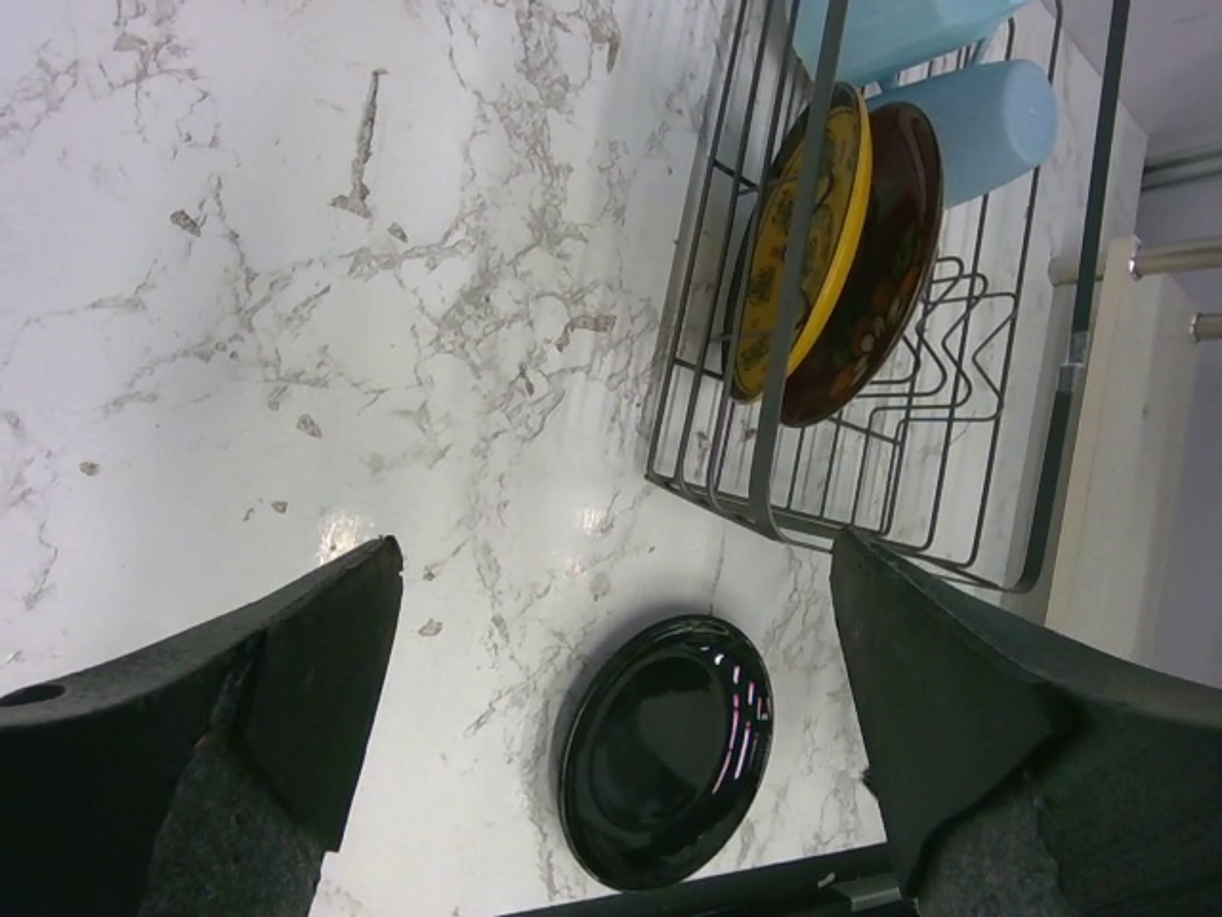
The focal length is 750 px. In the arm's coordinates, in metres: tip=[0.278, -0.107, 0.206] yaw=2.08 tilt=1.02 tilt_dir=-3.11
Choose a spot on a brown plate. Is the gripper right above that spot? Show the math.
Brown plate: pixel (888, 277)
Where the gripper would land: (332, 500)
Error right in the image: about 0.197 m
Error up in the image: about 0.093 m
Image right, in the arm's axes = (cos(yaw), sin(yaw)) = (cos(2.08), sin(2.08)) = (-0.487, 0.873)
Image up, in the arm's axes = (-sin(yaw), cos(yaw)) = (-0.873, -0.487)
Move = error right * image right + error up * image up = 0.197 * (-0.487, 0.873) + 0.093 * (-0.873, -0.487) = (-0.177, 0.127) m
Target = tip + move = (0.278, -0.107) + (-0.177, 0.127) = (0.101, 0.020) m
Distance to move = sqrt((-0.177)^2 + 0.127^2) = 0.218 m
Lined up (within 0.02 m)? 0.218 >= 0.02, so no
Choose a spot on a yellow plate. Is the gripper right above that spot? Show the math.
Yellow plate: pixel (842, 190)
Where the gripper would land: (332, 500)
Error right in the image: about 0.154 m
Error up in the image: about 0.119 m
Image right, in the arm's axes = (cos(yaw), sin(yaw)) = (cos(2.08), sin(2.08)) = (-0.487, 0.873)
Image up, in the arm's axes = (-sin(yaw), cos(yaw)) = (-0.873, -0.487)
Move = error right * image right + error up * image up = 0.154 * (-0.487, 0.873) + 0.119 * (-0.873, -0.487) = (-0.179, 0.076) m
Target = tip + move = (0.278, -0.107) + (-0.179, 0.076) = (0.099, -0.031) m
Distance to move = sqrt((-0.179)^2 + 0.076^2) = 0.194 m
Lined up (within 0.02 m)? 0.194 >= 0.02, so no
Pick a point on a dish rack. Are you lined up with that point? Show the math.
Dish rack: pixel (902, 467)
Where the gripper would land: (332, 500)
Error right in the image: about 0.403 m
Error up in the image: about 0.004 m
Image right, in the arm's axes = (cos(yaw), sin(yaw)) = (cos(2.08), sin(2.08)) = (-0.487, 0.873)
Image up, in the arm's axes = (-sin(yaw), cos(yaw)) = (-0.873, -0.487)
Move = error right * image right + error up * image up = 0.403 * (-0.487, 0.873) + 0.004 * (-0.873, -0.487) = (-0.200, 0.350) m
Target = tip + move = (0.278, -0.107) + (-0.200, 0.350) = (0.078, 0.243) m
Distance to move = sqrt((-0.200)^2 + 0.350^2) = 0.403 m
Lined up (within 0.02 m)? 0.403 >= 0.02, so no
